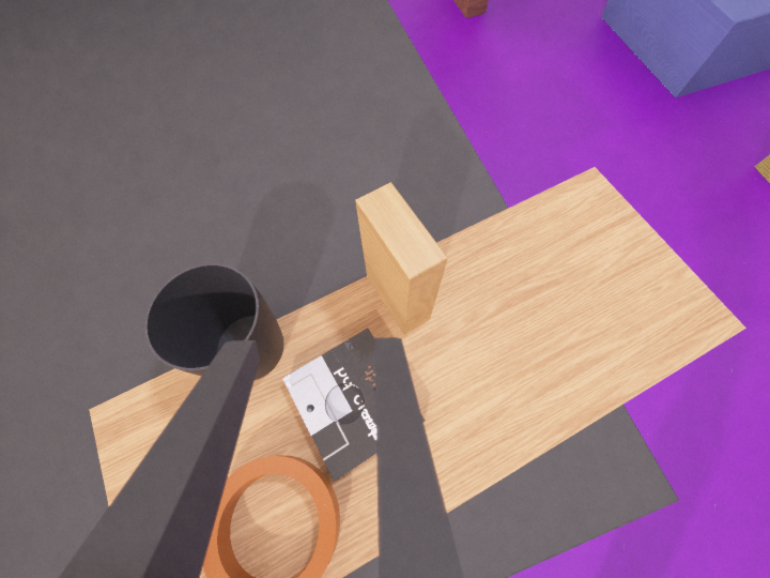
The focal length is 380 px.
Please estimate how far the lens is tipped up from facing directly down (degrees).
23°
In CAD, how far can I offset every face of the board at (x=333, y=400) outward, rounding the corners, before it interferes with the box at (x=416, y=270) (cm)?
3 cm
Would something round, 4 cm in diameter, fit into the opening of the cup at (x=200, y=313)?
Yes
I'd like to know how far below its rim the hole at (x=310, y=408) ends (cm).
1 cm
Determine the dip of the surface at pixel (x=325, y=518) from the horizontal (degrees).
0°
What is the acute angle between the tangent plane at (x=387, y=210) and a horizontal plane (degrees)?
0°
